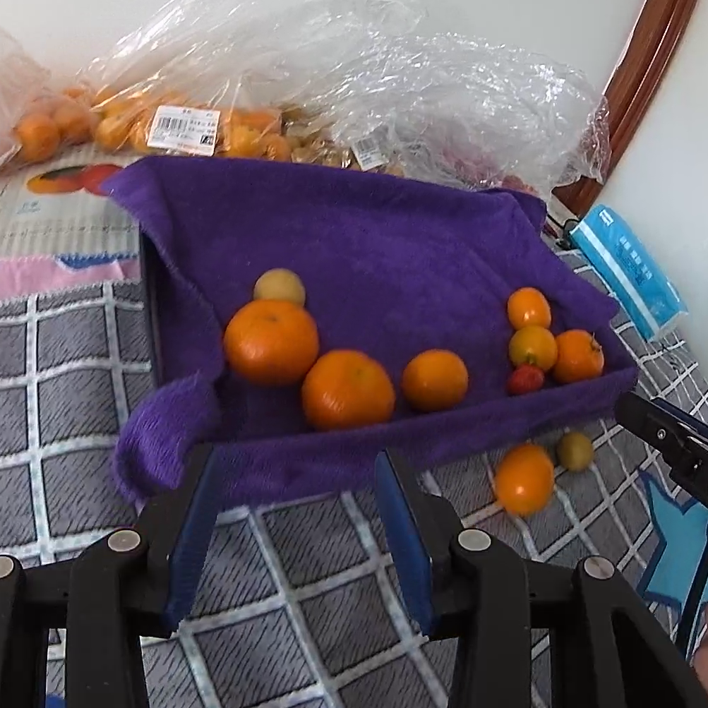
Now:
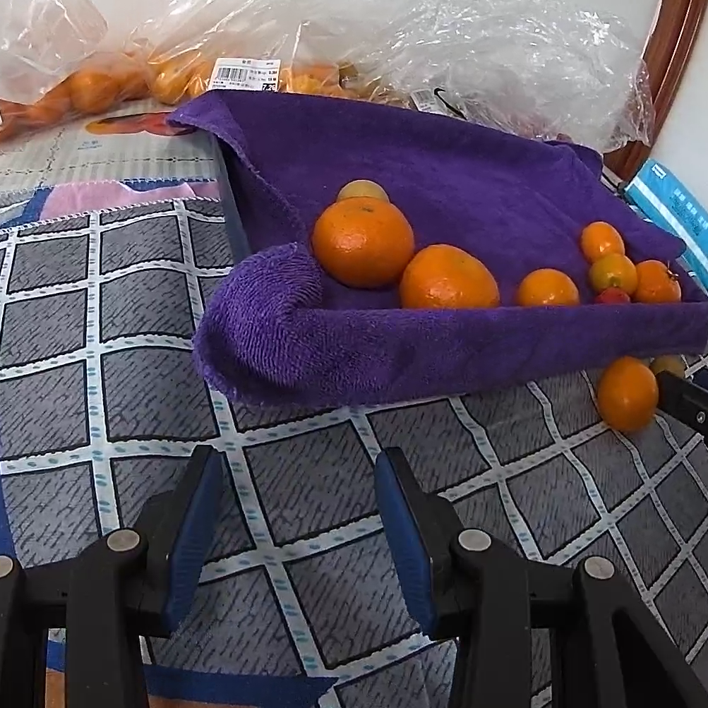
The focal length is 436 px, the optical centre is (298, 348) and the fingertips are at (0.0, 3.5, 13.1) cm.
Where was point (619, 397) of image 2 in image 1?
[513, 486]
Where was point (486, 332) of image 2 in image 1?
[372, 447]
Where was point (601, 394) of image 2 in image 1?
[498, 479]
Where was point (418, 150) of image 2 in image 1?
[351, 208]
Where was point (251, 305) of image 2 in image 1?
[156, 440]
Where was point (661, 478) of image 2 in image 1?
[555, 552]
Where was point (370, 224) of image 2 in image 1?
[275, 335]
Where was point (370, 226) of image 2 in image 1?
[274, 337]
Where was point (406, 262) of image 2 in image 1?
[308, 368]
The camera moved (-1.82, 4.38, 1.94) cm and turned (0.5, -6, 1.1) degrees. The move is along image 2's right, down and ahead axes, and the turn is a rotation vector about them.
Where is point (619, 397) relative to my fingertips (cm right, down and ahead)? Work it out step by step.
In image 1: (513, 486)
Lens distortion: too large to triangulate
Depth by eye ≈ 15.2 cm
Right of the camera ≈ 14.1 cm
Down from the camera ≈ 2.2 cm
Offset = (right, down, depth) - fingertips = (14.1, 2.2, 15.2) - (0.0, 3.5, 13.1) = (14.1, -1.3, 2.1) cm
Is that point where the fingertips would close? no
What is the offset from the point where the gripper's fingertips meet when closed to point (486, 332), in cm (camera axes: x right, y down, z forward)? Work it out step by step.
In image 1: (372, 447)
Lens distortion: small
With the camera's turn undone = (372, 447) rotated by (-0.5, 6, -1.1) degrees = (422, 452)
Shift in y = 452 - 332 = 120 px
Pixels from centre = 452 - 348 = 104 px
Depth = (focal length * move down - pixels from centre * move ahead) / shift = (436 * 4.38 - 104 * 1.94) / 120 = (1909.68 - 201.76) / 120 = 1707.92 / 120 = 14.2 cm
Right of the camera ≈ 6.6 cm
Down from the camera ≈ -0.6 cm
Offset = (right, down, depth) - fingertips = (6.6, -0.6, 14.2) - (0.0, 3.5, 13.1) = (6.6, -4.1, 1.1) cm
Is that point where the fingertips would close? no
